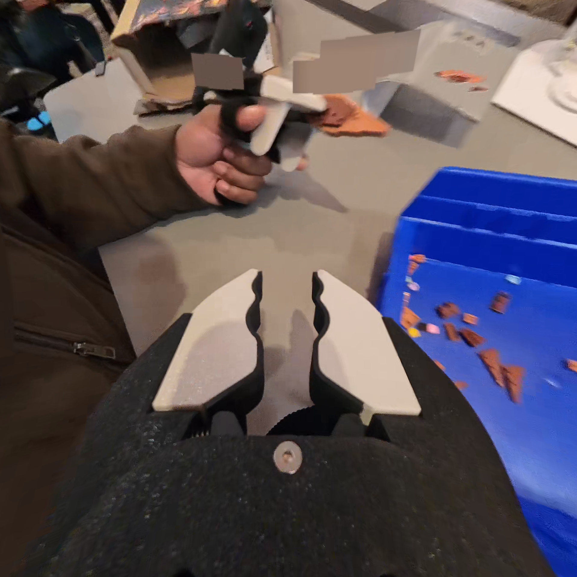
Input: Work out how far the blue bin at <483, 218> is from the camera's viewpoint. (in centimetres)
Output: Its depth is about 19.7cm.
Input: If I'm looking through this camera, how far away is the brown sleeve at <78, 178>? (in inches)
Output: The brown sleeve at <78, 178> sits about 10.5in away.
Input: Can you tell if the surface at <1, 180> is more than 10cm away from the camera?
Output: yes
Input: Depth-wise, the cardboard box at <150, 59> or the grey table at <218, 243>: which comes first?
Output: The grey table, by the look of it.
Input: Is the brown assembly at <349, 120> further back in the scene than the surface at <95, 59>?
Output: no
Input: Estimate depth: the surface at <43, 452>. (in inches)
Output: Close to 5.8in.
